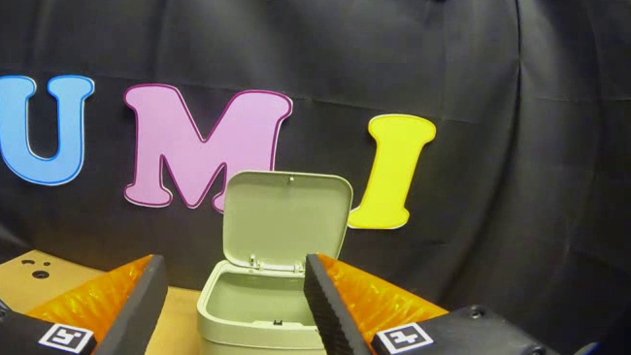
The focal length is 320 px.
what is distance of the bin at pixel <257, 340> to the camera
No need to be exact. The bin at pixel <257, 340> appears at a camera distance of 0.31 m.
what is distance of the point at <349, 13> to the camera
No need to be exact. The point at <349, 13> appears at a camera distance of 0.57 m.
what is distance of the point at <215, 325> to the camera
No need to be exact. The point at <215, 325> appears at a camera distance of 0.31 m.
what is distance of the point at <352, 259> to the camera
No need to be exact. The point at <352, 259> appears at a camera distance of 0.75 m.
